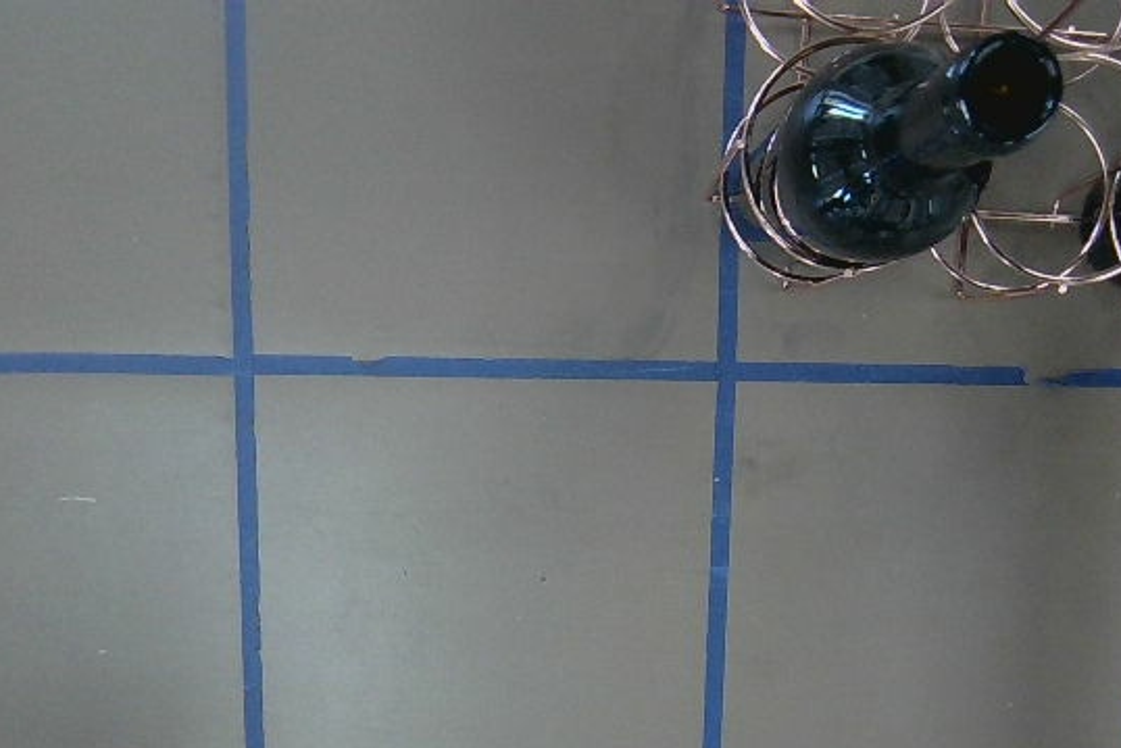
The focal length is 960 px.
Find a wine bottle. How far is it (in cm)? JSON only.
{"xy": [888, 140], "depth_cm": 28.7}
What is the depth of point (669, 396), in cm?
49.2
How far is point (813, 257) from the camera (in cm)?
38.2
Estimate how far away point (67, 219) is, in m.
0.474
